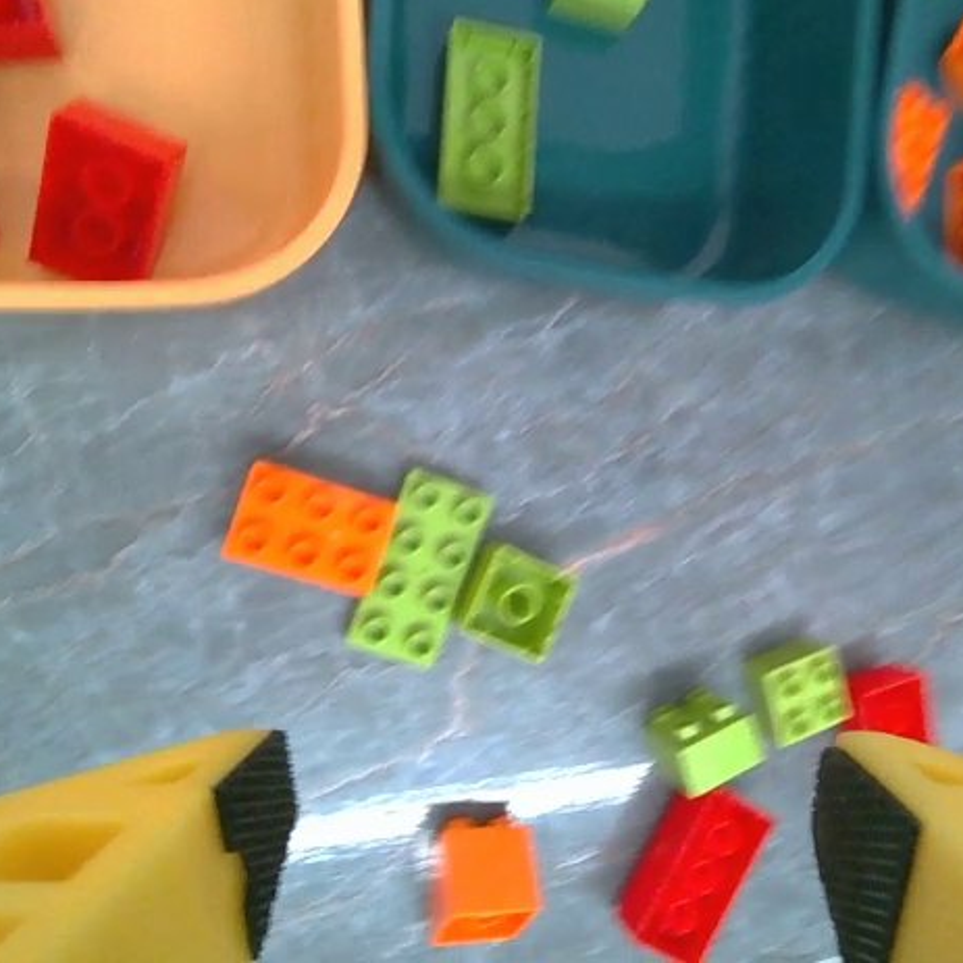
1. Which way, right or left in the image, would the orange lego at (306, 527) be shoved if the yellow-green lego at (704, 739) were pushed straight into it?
left
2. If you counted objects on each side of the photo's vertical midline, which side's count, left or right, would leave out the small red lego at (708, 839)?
left
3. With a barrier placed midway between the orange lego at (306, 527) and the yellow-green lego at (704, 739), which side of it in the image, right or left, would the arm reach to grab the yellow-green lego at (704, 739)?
right
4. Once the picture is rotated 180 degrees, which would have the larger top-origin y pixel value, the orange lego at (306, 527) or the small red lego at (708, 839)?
the orange lego
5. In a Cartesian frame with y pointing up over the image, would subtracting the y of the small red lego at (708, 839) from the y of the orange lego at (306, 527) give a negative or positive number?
positive
